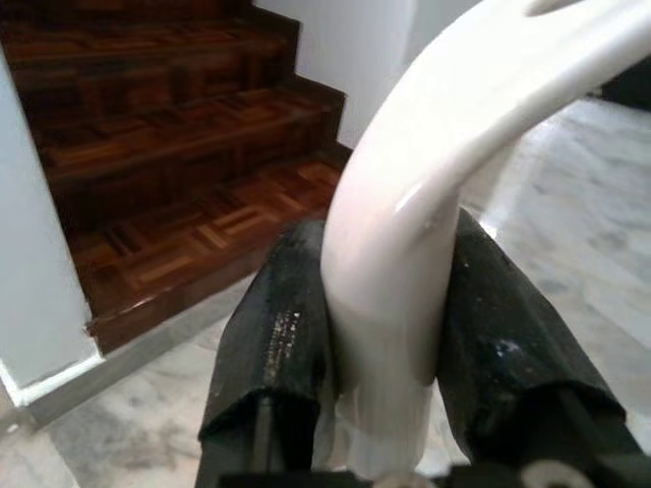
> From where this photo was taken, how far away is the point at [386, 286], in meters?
0.059m.
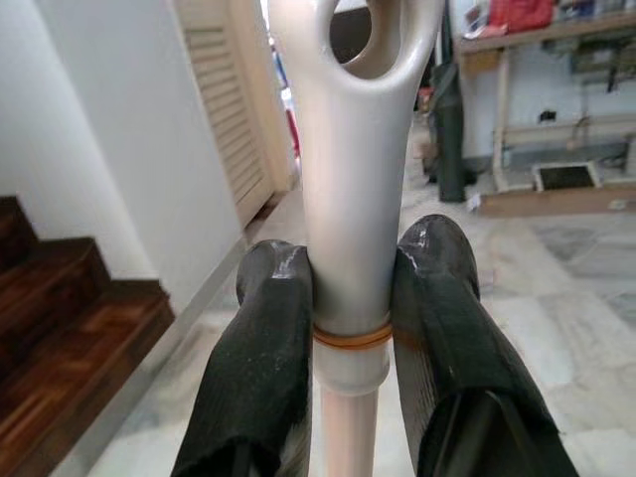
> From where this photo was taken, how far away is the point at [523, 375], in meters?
0.071m.
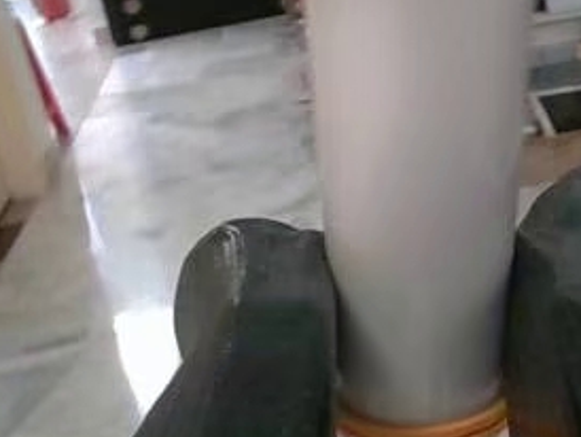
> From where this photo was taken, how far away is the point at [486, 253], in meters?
0.085m.
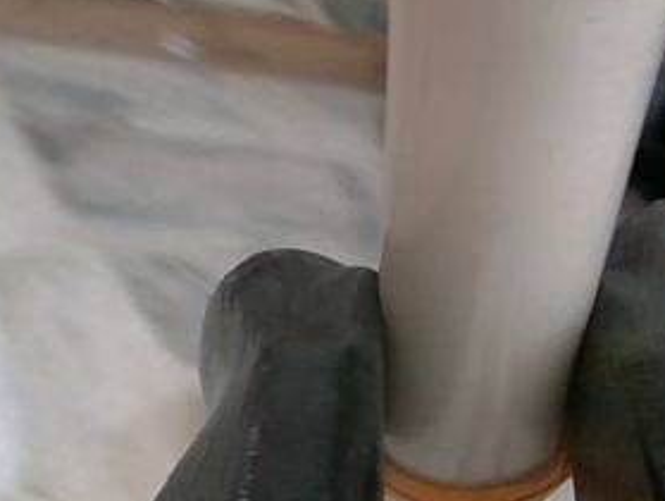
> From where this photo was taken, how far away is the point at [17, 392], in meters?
1.087m.
